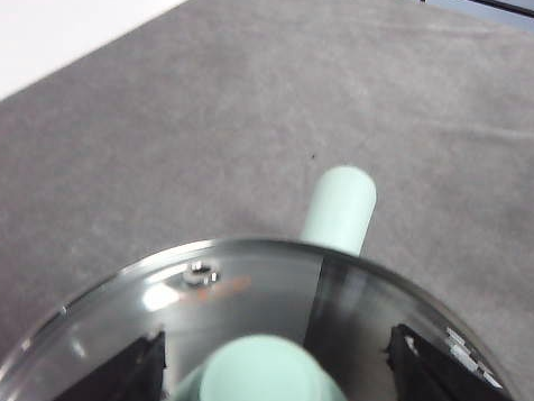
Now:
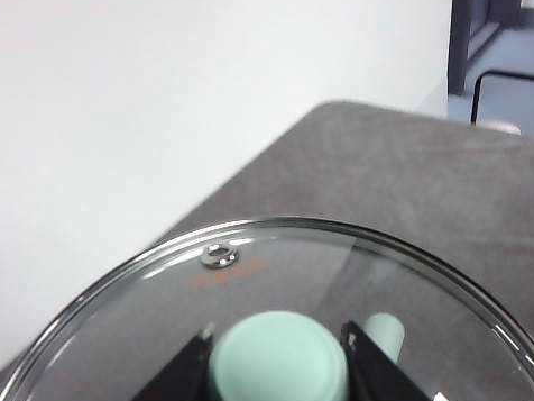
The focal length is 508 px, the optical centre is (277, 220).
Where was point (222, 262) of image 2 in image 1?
moved
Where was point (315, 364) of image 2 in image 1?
moved
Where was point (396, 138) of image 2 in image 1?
[347, 10]
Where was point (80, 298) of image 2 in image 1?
moved
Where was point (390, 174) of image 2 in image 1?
[339, 47]
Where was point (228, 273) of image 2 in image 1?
moved
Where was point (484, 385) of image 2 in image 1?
moved
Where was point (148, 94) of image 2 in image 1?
out of view
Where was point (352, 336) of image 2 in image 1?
on the gripper
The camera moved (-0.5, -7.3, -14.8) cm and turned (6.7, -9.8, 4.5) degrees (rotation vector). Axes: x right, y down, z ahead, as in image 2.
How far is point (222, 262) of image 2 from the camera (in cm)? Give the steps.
In image 1: it moved, so can't triangulate
Estimated depth ≈ 18.5 cm
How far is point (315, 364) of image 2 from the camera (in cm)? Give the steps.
In image 1: it moved, so can't triangulate
Estimated depth ≈ 10.3 cm
